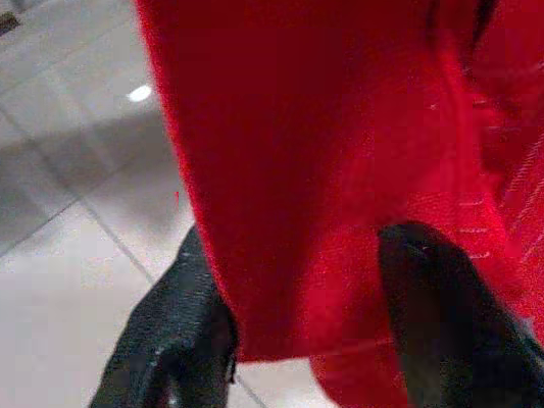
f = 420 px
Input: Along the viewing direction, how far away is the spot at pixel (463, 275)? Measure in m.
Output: About 0.071 metres.
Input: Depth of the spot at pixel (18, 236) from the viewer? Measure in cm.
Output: That's 90.6 centimetres.
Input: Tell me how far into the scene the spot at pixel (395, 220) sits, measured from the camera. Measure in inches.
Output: Roughly 4.1 inches from the viewpoint.
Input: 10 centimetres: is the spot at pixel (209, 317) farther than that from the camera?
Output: no
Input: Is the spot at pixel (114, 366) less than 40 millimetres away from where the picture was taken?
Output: no
